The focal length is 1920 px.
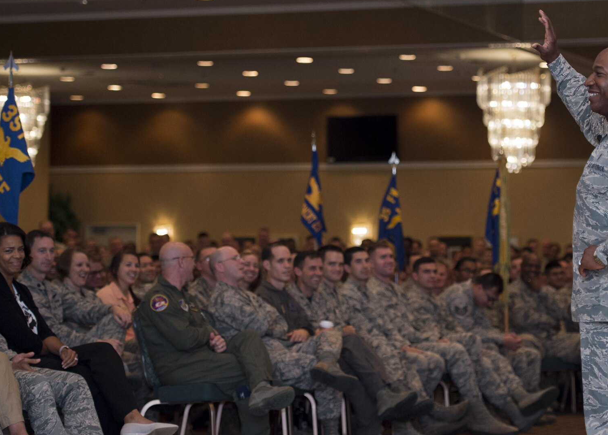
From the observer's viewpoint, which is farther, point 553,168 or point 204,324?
point 553,168

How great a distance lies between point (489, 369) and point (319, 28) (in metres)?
6.61

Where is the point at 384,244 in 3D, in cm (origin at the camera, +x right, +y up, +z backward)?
(55, -19, -1327)

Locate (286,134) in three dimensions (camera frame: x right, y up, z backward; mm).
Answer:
(-282, 1314, -30369)

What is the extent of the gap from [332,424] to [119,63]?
11.2m

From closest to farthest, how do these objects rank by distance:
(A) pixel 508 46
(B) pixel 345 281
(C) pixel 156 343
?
1. (C) pixel 156 343
2. (B) pixel 345 281
3. (A) pixel 508 46

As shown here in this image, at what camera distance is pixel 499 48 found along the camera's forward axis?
63.5 feet

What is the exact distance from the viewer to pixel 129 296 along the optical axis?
40.1ft

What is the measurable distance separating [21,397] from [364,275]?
4.65 m

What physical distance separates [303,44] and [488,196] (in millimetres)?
11316

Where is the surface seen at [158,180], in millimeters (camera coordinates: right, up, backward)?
(-2366, 593, -31271)

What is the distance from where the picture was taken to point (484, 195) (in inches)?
1153

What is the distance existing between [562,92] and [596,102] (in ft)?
1.85

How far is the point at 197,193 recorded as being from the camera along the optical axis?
1222 inches

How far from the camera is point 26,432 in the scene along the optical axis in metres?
7.98

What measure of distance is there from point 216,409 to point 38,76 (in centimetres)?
1415

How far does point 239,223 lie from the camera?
30.6 metres

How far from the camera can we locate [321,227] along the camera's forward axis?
1894 centimetres

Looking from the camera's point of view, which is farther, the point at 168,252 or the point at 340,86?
the point at 340,86

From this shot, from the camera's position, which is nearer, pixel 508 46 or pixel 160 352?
pixel 160 352

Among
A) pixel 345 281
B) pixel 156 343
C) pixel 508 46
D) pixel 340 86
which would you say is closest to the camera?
pixel 156 343

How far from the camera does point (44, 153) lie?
30.2 metres

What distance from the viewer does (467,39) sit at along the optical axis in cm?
1828
